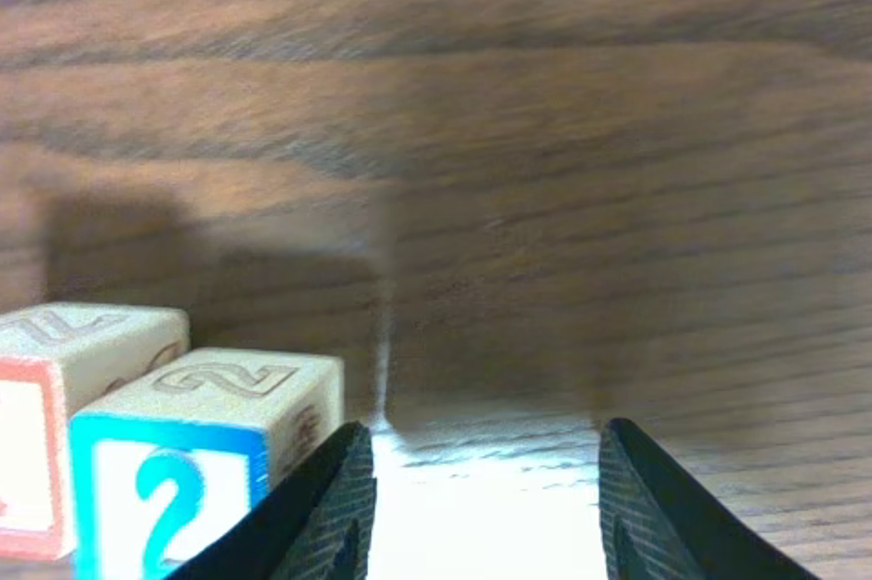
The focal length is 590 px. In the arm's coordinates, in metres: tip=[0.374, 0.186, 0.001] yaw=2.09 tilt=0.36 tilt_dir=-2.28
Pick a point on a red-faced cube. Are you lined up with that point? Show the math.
Red-faced cube: at (0, 377)
Where the gripper would land: (486, 436)
Gap right in the picture ≈ -0.064 m
Gap up in the picture ≈ 0.018 m
Picture right, in the arm's axes = (cos(yaw), sin(yaw)) = (cos(2.09), sin(2.09)) = (-0.496, 0.868)
Picture up, in the arm's axes = (-sin(yaw), cos(yaw)) = (-0.868, -0.496)
Move = gap right · picture right + gap up · picture up = -0.064 · (-0.496, 0.868) + 0.018 · (-0.868, -0.496) = (0.016, -0.064) m
New position = tip + move = (0.374, 0.186) + (0.016, -0.064) = (0.390, 0.122) m
Length of the move = √(0.016² + (-0.064)²) = 0.066 m
Lined up (within 0.02 m)? 0.066 ≥ 0.02, so no
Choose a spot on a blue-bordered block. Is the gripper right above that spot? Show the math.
Blue-bordered block: at (186, 442)
Where the gripper would land: (486, 436)
Gap right in the picture ≈ -0.037 m
Gap up in the picture ≈ 0.011 m
Picture right, in the arm's axes = (cos(yaw), sin(yaw)) = (cos(2.09), sin(2.09)) = (-0.496, 0.868)
Picture up, in the arm's axes = (-sin(yaw), cos(yaw)) = (-0.868, -0.496)
Move = gap right · picture right + gap up · picture up = -0.037 · (-0.496, 0.868) + 0.011 · (-0.868, -0.496) = (0.009, -0.038) m
New position = tip + move = (0.374, 0.186) + (0.009, -0.038) = (0.383, 0.148) m
Length of the move = √(0.009² + (-0.038)²) = 0.039 m
Lined up (within 0.02 m)? 0.039 ≥ 0.02, so no
